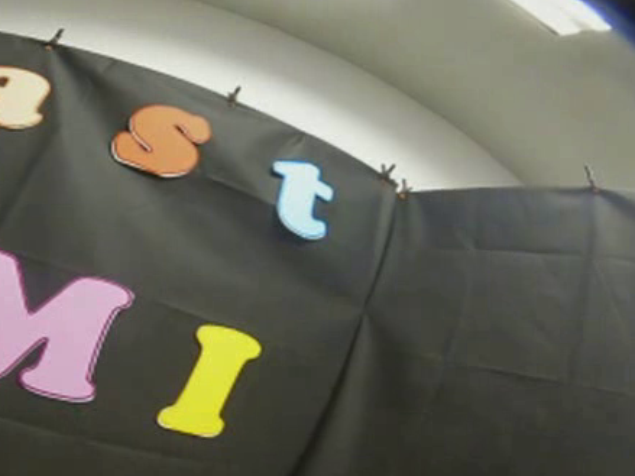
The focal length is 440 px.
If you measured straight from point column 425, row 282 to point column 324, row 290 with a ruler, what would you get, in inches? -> About 12.0 inches.
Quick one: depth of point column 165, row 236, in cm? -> About 85.6 centimeters.
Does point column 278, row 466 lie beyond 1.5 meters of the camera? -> No.
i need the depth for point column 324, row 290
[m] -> About 1.107 meters.
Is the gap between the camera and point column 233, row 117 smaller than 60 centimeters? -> No.
